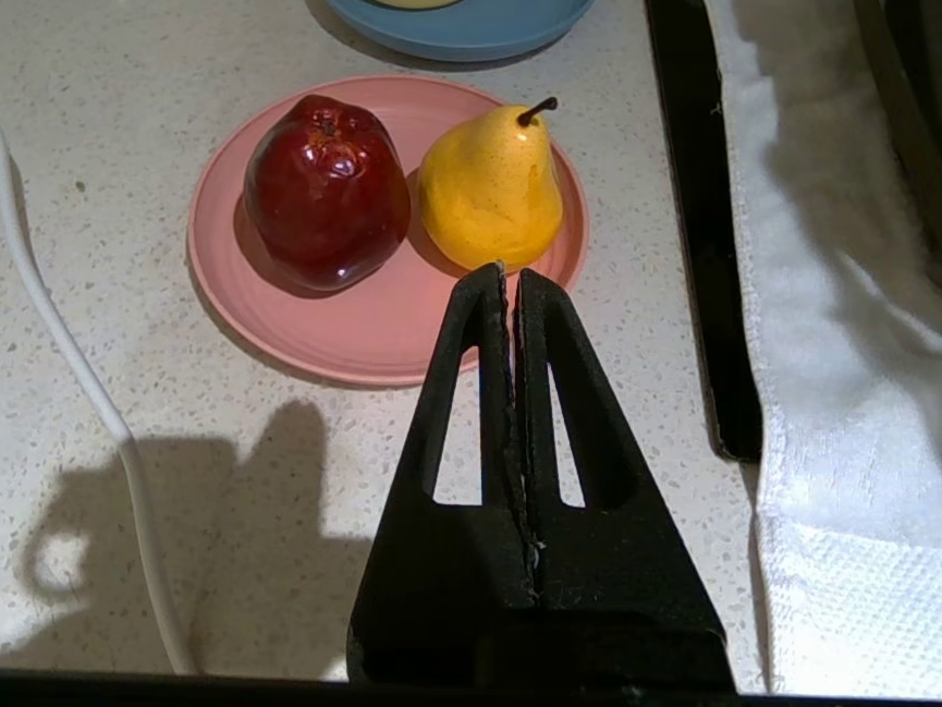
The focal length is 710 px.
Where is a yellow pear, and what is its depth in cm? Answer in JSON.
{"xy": [490, 193], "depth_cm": 32.9}
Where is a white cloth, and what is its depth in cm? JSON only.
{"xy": [940, 507], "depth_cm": 31.4}
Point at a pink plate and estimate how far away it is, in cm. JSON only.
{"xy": [355, 334], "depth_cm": 36.1}
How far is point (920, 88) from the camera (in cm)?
36.2
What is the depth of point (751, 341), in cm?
35.5
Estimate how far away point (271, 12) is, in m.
0.504
